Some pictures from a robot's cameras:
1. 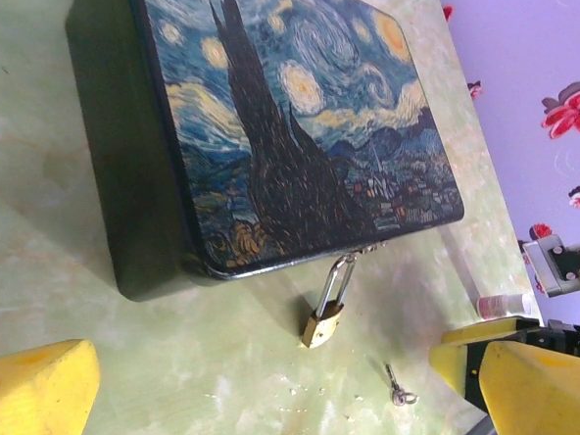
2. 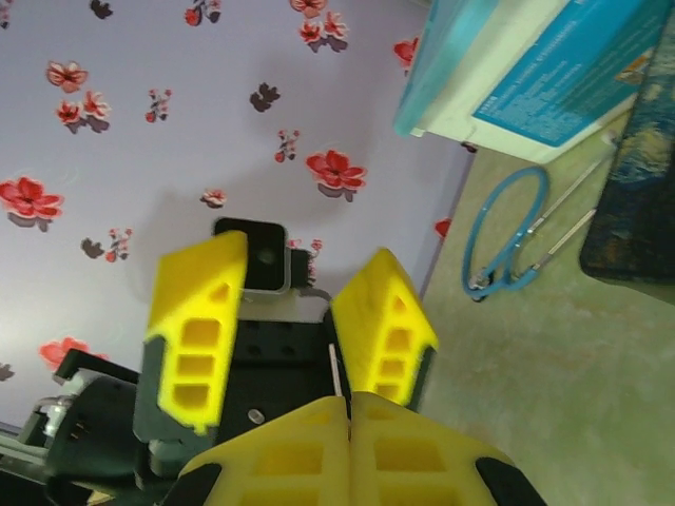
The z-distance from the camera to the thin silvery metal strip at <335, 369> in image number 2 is 18.2 centimetres.
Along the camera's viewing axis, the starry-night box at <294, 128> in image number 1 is 19.4 centimetres out.
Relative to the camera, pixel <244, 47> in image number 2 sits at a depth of 76.3 centimetres.
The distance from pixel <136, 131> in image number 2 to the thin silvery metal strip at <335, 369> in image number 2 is 72.9 centimetres.
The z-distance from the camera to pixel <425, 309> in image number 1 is 38.6 centimetres.
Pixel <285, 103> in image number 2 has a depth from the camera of 77.1 centimetres.
